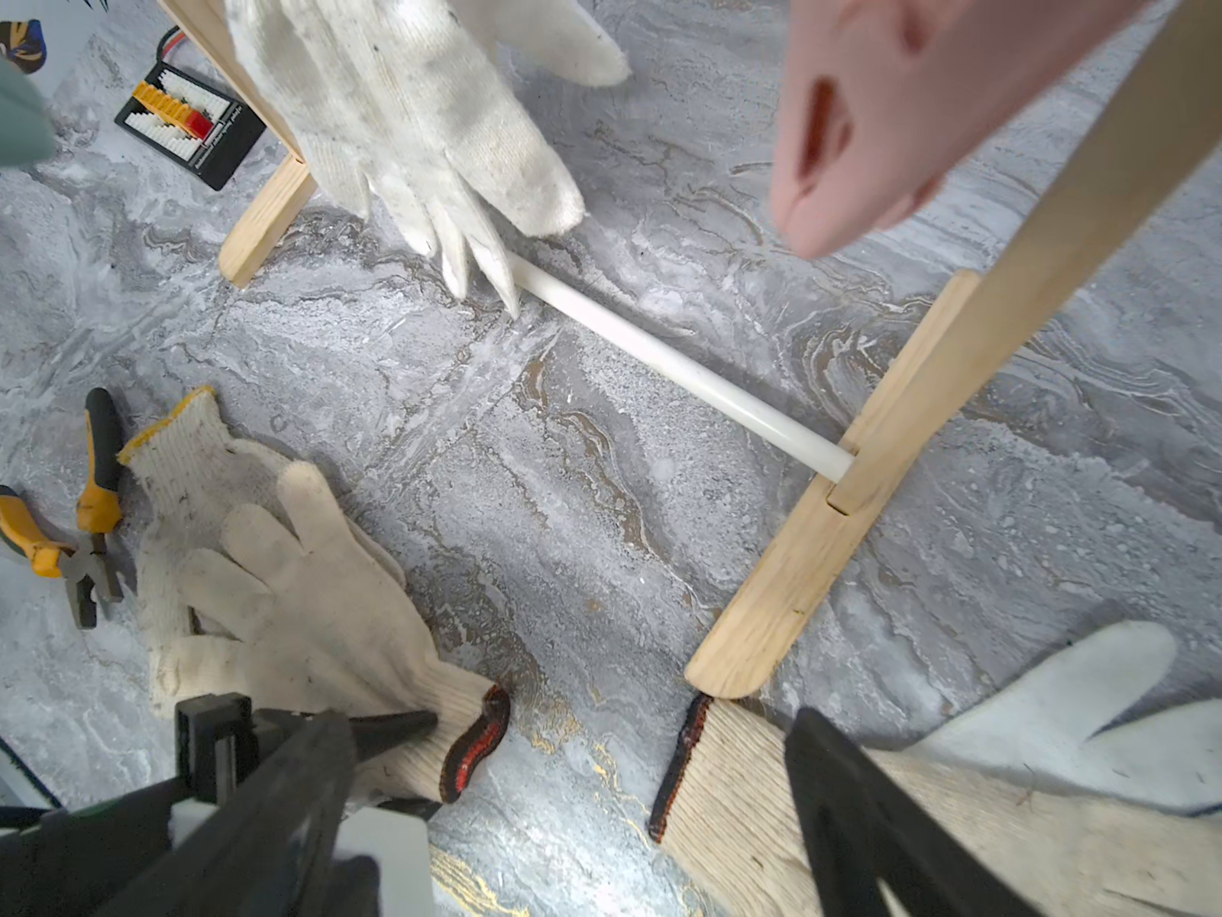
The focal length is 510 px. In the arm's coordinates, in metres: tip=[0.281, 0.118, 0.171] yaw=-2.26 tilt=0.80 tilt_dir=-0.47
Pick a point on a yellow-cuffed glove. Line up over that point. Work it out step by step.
Yellow-cuffed glove: at (179, 453)
Where the gripper would land: (646, 671)
Offset right in the picture ≈ -0.310 m
Offset up in the picture ≈ 0.119 m
Picture right, in the arm's axes = (cos(yaw), sin(yaw)) = (cos(-2.26), sin(-2.26)) = (-0.636, -0.772)
Picture up, in the arm's axes = (-sin(yaw), cos(yaw)) = (0.772, -0.636)
Move = offset right × picture right + offset up × picture up = -0.310 × (-0.636, -0.772) + 0.119 × (0.772, -0.636) = (0.289, 0.164) m
New position = tip + move = (0.281, 0.118) + (0.289, 0.164) = (0.570, 0.282) m
Distance to move = √(0.289² + 0.164²) = 0.332 m
Lined up before the move (within 0.02 m)? 0.332 ≥ 0.02, so no
